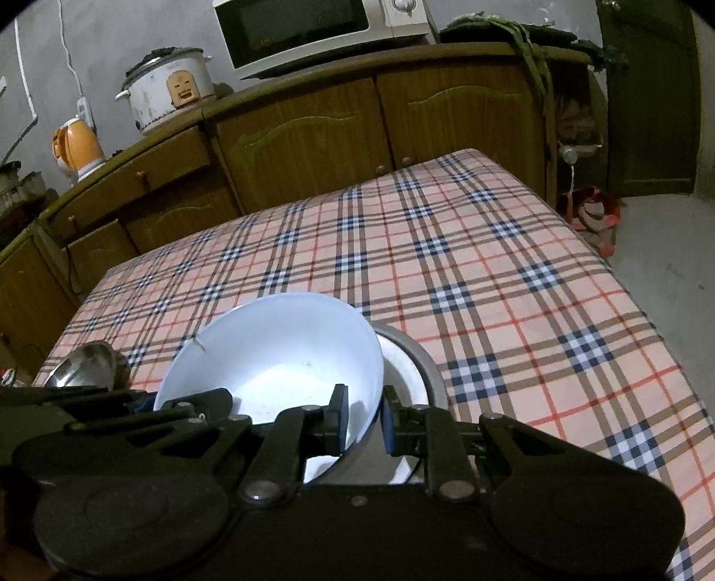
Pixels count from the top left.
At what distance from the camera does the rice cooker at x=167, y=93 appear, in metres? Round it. 0.66
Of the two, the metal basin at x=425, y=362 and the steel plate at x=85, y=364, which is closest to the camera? metal basin
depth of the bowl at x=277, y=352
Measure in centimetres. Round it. 20
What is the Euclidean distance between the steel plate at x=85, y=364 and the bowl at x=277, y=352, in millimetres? 386
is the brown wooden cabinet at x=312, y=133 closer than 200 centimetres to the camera yes
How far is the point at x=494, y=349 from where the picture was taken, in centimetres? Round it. 26
